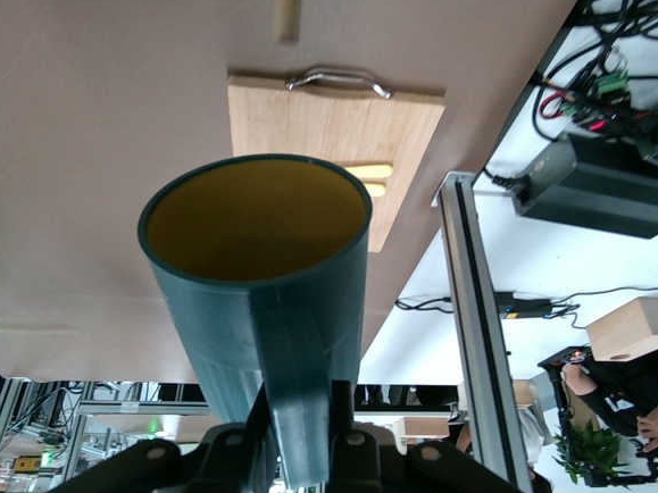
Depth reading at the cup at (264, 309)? 13.6 centimetres.
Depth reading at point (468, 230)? 57.1 centimetres.
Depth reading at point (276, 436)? 13.4 centimetres.
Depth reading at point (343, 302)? 15.3 centimetres.
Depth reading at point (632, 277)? 91.3 centimetres.
